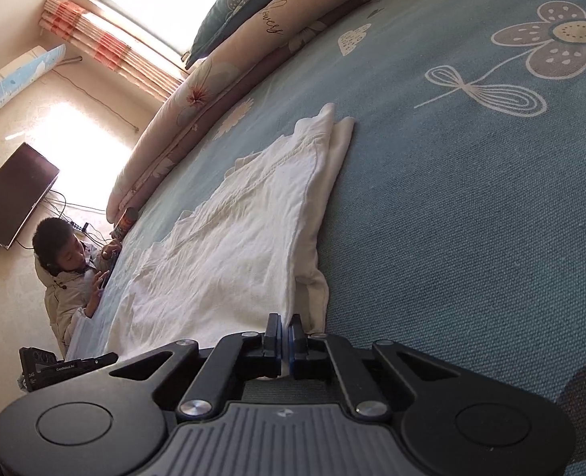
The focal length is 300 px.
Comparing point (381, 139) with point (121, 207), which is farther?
point (121, 207)

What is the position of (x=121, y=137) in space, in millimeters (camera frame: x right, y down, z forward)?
(-1520, -916, 2243)

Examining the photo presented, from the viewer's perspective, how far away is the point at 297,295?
17.9 centimetres

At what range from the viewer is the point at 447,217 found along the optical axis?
0.151 metres

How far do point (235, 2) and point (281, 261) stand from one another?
3.018ft

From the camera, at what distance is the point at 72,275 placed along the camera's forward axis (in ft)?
3.168

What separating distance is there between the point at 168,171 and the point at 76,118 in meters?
1.751

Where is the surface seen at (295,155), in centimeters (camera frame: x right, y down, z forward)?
(0.2, -7.8, 27.8)

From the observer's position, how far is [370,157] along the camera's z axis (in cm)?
23.2

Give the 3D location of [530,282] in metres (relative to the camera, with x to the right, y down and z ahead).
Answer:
(0.104, 0.018, 0.099)

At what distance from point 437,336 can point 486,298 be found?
2.9 cm

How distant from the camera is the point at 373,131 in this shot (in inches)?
9.73

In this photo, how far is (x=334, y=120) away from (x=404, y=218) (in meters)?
0.172

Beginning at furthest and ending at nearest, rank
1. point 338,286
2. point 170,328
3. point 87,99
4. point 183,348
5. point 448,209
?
point 87,99, point 170,328, point 338,286, point 448,209, point 183,348

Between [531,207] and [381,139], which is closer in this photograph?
[531,207]

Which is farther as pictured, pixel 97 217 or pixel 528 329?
pixel 97 217

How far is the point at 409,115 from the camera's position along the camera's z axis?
8.74 inches

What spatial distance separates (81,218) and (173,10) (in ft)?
6.251

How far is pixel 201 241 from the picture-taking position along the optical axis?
0.358 meters

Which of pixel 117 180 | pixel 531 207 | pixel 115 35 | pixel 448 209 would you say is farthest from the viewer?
pixel 115 35

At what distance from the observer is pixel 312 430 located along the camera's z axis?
0.050m

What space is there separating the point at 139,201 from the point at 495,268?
1.426 metres

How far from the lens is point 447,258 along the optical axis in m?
0.139
